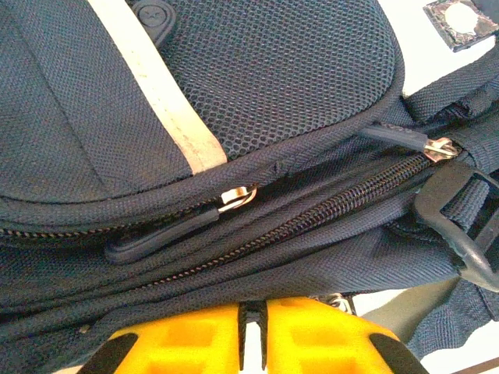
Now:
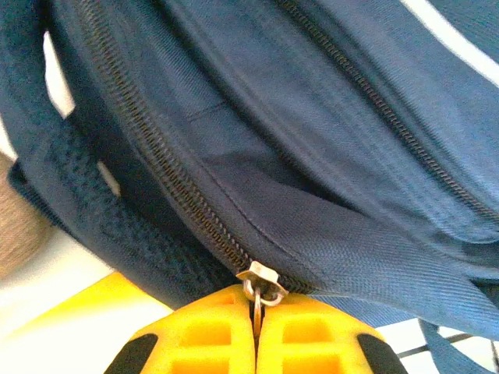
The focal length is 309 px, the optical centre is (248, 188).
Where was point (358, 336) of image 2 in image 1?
on the gripper
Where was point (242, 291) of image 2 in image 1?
moved
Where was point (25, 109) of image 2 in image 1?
out of view
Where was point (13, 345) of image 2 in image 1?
out of view
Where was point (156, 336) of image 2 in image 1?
on the gripper
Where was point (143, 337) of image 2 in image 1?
on the gripper
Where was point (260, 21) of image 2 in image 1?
out of view
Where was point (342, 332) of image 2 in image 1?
on the gripper
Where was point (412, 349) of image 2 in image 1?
out of view
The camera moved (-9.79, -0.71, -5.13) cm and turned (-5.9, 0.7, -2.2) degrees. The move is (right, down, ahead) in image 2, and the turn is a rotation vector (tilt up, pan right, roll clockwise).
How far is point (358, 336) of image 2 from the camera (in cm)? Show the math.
In image 1: it moves with the camera, so can't triangulate
Depth by eye ≈ 6.2 cm
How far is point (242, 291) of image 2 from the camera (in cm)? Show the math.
In image 1: it moved, so can't triangulate
Depth by eye ≈ 8.5 cm
